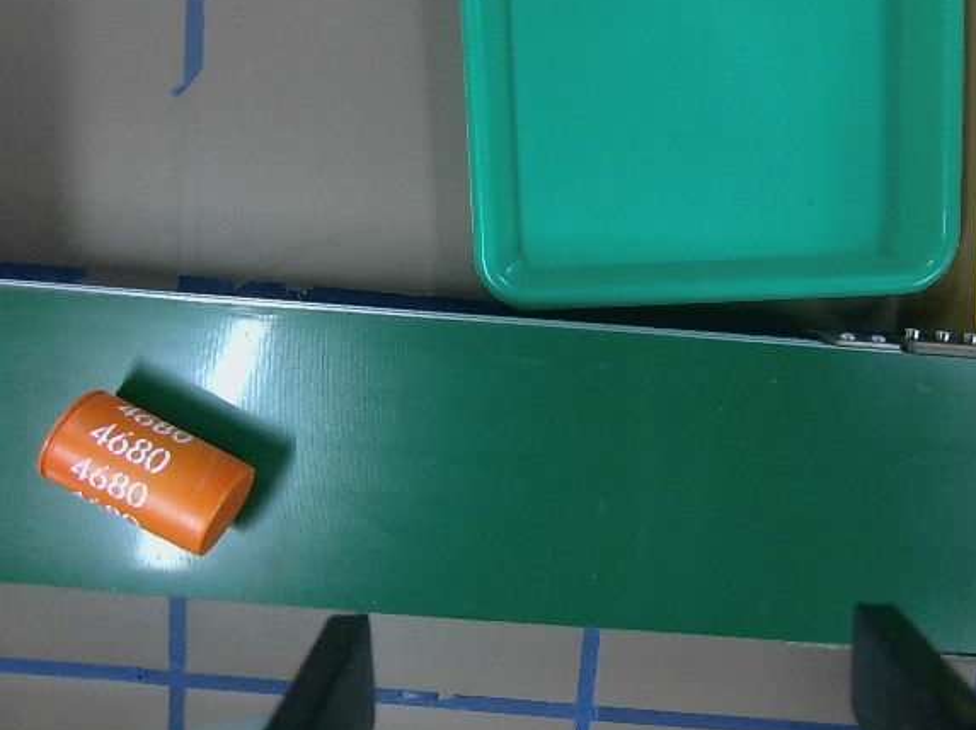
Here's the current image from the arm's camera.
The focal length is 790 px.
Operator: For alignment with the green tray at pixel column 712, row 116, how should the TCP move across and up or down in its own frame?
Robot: Translate 2.9in to the right and 5.8in up.
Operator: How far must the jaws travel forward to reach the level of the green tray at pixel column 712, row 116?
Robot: Approx. 11.1in.
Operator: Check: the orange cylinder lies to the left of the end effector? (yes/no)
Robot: Yes
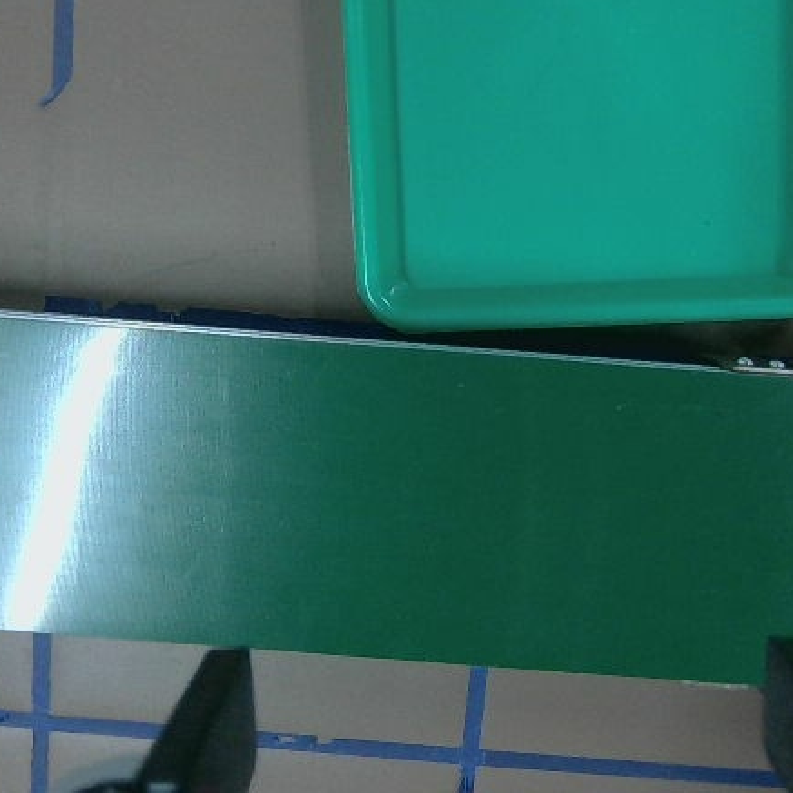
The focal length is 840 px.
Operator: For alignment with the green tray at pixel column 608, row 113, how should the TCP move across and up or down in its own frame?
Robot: Translate 2.9in to the right and 6.0in up.
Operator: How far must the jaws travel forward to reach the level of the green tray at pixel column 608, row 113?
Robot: Approx. 11.4in.
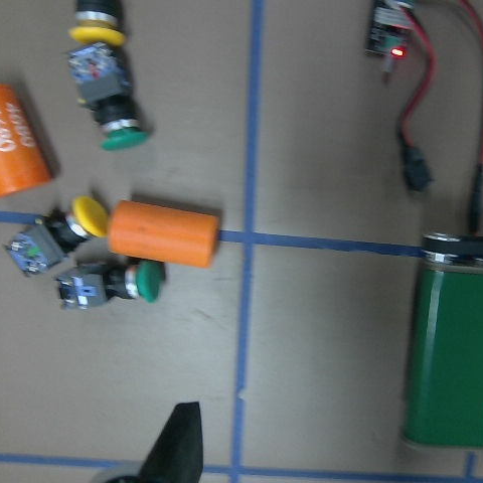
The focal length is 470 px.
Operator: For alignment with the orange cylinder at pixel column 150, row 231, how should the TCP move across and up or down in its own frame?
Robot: Translate 5.4in to the left and 1.6in up.
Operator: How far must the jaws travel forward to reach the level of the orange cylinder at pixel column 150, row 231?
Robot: Approx. 8.8in.
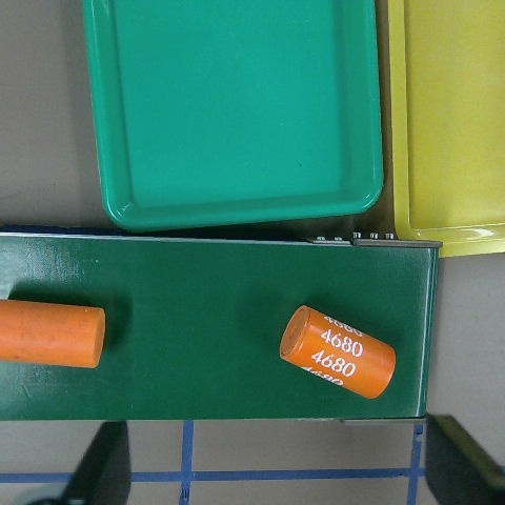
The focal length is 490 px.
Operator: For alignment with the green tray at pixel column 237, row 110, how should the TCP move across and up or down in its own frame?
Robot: Translate 0.5in to the left and 6.1in up.
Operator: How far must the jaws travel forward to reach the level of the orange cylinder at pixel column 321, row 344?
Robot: Approx. 8.7in.
